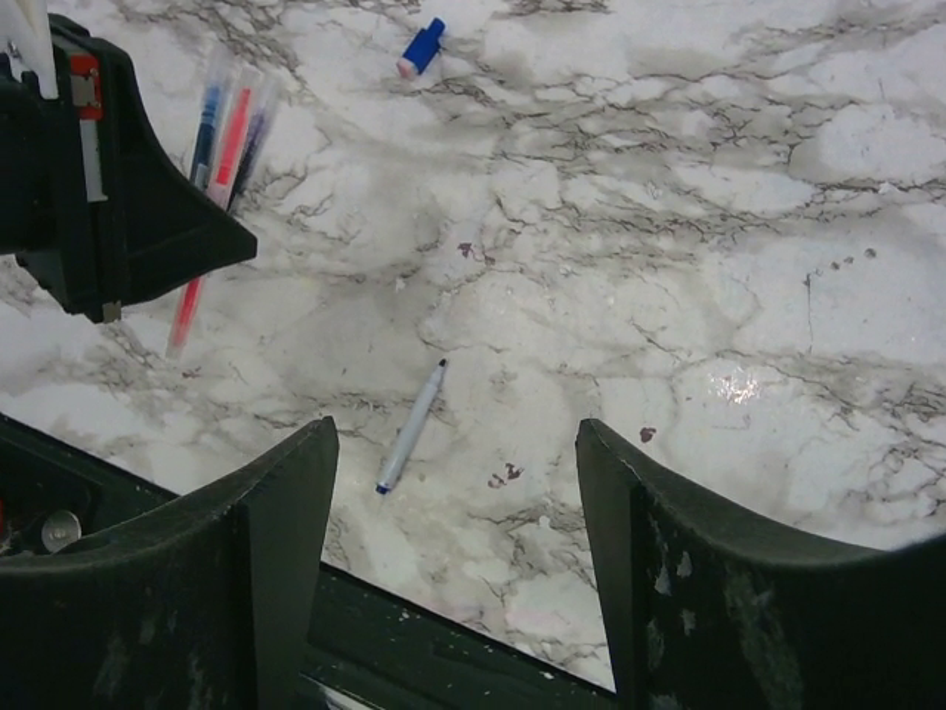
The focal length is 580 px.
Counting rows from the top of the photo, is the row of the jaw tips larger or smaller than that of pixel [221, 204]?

The row number is larger for the jaw tips.

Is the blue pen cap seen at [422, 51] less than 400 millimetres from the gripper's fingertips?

yes

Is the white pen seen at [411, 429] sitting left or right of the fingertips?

I'm going with left.

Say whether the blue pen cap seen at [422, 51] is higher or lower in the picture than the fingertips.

The blue pen cap seen at [422, 51] is higher in the picture.

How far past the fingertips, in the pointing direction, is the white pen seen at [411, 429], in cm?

Around 11.0 centimetres to go.

